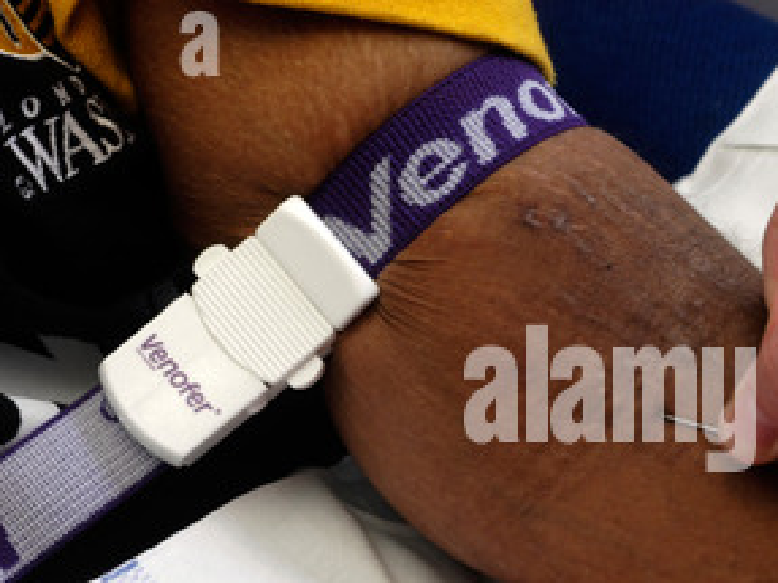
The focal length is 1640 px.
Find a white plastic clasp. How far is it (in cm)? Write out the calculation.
Position in the image: (237, 334)
Edge pixels: (131, 432), (340, 245)
Size in pixels = √((340 - 131)² + (432 - 245)²) = 280 px
Real size ≈ 5.7 cm
Depth = focal length × real size / size in pixels = 1640 × 5.7 / 280 = 33.4 cm
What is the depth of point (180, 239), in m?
0.357
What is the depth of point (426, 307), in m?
0.337
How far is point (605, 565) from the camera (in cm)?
33.5
